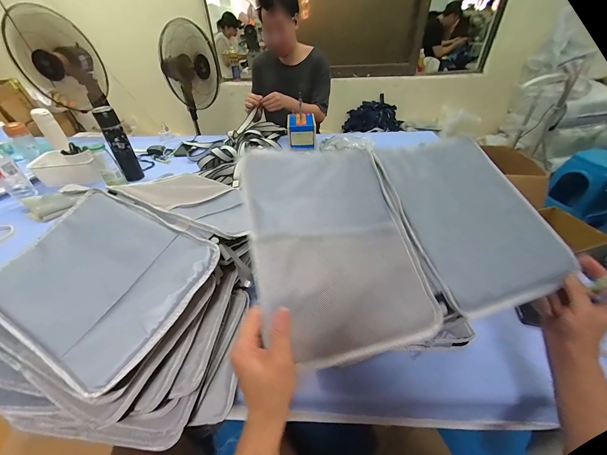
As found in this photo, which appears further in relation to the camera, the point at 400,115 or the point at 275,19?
the point at 400,115

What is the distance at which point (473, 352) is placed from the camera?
45.8 cm

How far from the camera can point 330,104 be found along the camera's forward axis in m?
2.237

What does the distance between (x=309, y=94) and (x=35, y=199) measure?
4.229ft

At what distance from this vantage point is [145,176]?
3.413 ft

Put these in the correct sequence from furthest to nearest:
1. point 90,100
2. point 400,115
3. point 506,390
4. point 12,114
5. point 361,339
point 400,115, point 12,114, point 90,100, point 506,390, point 361,339

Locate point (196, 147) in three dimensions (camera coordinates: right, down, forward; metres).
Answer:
(-0.517, -0.388, 1.228)

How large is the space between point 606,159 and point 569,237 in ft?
2.089

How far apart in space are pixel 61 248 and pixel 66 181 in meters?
0.852

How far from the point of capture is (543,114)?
5.315 ft

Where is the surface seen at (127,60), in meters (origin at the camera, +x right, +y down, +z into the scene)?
(-1.380, -1.312, 2.000)

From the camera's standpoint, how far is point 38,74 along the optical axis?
1.252 m

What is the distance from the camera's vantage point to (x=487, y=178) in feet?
1.356

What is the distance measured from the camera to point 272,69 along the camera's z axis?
1.454 metres

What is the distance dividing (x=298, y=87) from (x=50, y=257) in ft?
4.731

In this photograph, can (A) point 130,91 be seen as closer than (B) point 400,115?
Yes

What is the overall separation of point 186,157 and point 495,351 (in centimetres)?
126.2

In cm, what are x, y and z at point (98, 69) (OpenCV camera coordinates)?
(-106.5, -81.9, 132.4)

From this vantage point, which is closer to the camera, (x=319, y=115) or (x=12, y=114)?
(x=319, y=115)

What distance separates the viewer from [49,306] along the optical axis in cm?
33.4

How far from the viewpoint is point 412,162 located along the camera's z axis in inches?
17.38

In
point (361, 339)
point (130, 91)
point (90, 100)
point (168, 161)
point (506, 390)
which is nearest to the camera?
point (361, 339)

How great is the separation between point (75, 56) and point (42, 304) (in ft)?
5.089
